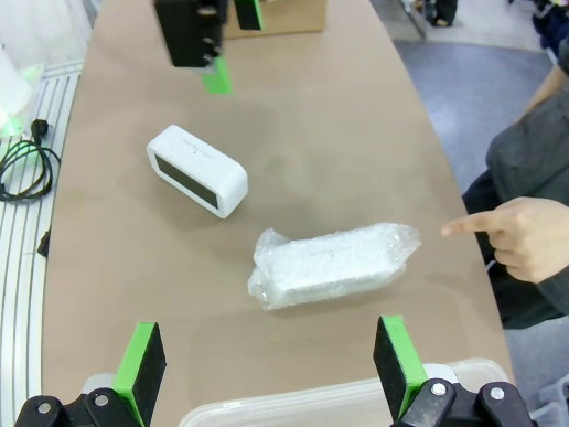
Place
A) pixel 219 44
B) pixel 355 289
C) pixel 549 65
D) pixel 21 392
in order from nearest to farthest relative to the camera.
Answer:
pixel 219 44
pixel 355 289
pixel 21 392
pixel 549 65

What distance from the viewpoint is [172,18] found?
23.8 cm

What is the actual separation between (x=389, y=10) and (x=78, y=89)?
2.200 meters

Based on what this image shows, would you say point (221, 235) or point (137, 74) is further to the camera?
point (137, 74)

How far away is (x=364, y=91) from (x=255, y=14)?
1.141ft

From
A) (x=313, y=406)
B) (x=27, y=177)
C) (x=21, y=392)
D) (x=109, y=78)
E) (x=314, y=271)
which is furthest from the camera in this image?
(x=27, y=177)

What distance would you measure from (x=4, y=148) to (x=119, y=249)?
501 millimetres

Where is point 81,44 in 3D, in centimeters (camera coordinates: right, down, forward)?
(-104.0, -87.8, 176.7)

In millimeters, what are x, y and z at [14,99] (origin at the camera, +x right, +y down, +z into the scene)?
(-612, -262, 748)

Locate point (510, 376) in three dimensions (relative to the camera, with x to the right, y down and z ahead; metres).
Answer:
(0.296, 0.210, 0.437)

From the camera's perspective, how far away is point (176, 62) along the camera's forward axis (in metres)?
0.267

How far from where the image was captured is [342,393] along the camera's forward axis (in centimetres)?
34.7

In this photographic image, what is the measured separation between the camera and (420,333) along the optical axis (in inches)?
18.30

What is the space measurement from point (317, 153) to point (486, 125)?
1.667 meters

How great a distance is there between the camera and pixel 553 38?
2228 mm

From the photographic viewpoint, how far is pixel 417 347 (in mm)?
457

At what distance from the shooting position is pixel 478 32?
7.424 feet

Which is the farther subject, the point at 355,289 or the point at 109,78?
the point at 109,78

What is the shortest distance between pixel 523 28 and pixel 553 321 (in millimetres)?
2154

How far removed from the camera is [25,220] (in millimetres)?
657

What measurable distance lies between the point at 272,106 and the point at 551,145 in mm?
455

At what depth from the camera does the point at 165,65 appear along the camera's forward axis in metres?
0.668

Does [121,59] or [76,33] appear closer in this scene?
[121,59]
